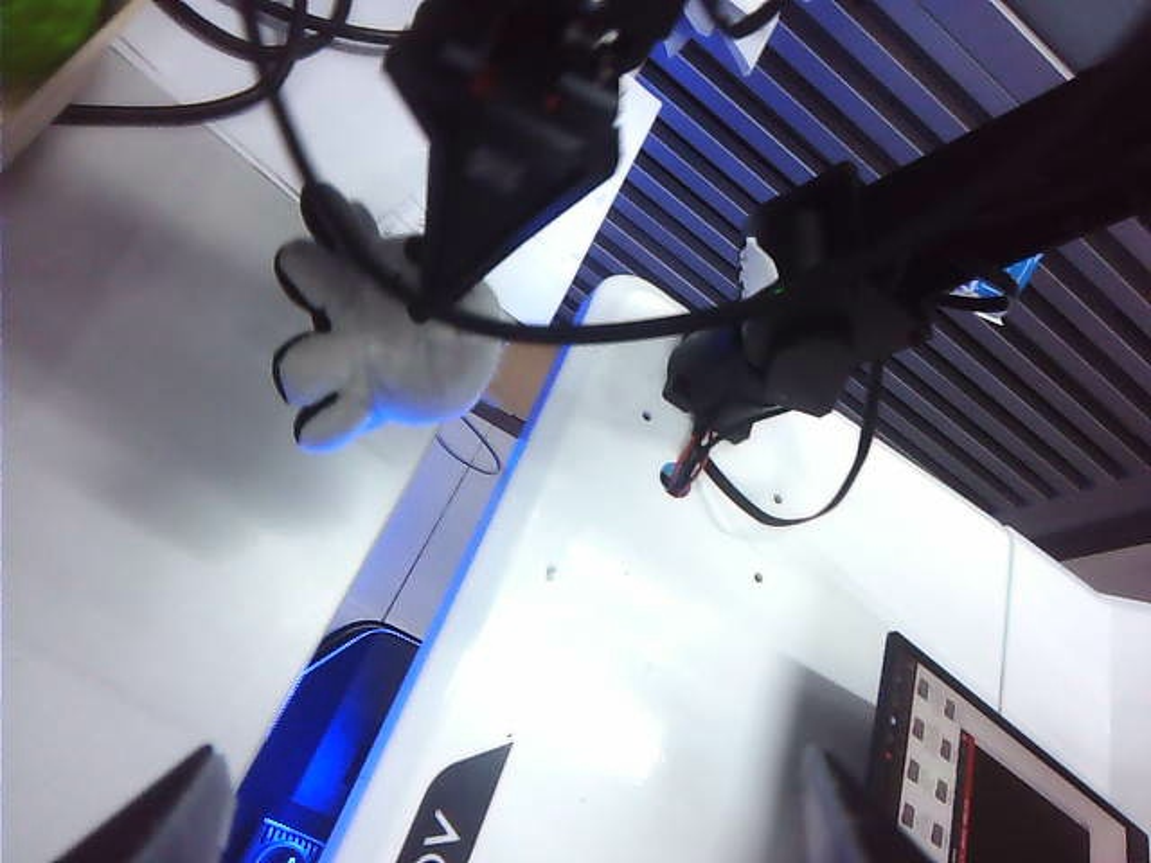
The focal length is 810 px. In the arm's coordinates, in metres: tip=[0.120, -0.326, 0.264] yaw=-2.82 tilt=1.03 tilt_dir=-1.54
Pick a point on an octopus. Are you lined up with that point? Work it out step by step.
Octopus: at (371, 351)
Where the gripper would land if it went straight down: (260, 802)
Offset right in the picture ≈ -0.003 m
Offset up in the picture ≈ 0.129 m
Picture right, in the arm's axes = (cos(yaw), sin(yaw)) = (cos(-2.82), sin(-2.82)) = (-0.949, -0.316)
Picture up, in the arm's axes = (-sin(yaw), cos(yaw)) = (0.316, -0.949)
Move = offset right · picture right + offset up · picture up = -0.003 · (-0.949, -0.316) + 0.129 · (0.316, -0.949) = (0.044, -0.121) m
Target = tip + move = (0.120, -0.326) + (0.044, -0.121) = (0.164, -0.447) m
Length of the move = √(0.044² + (-0.121)²) = 0.129 m
Lined up (within 0.02 m)? 0.129 ≥ 0.02, so no
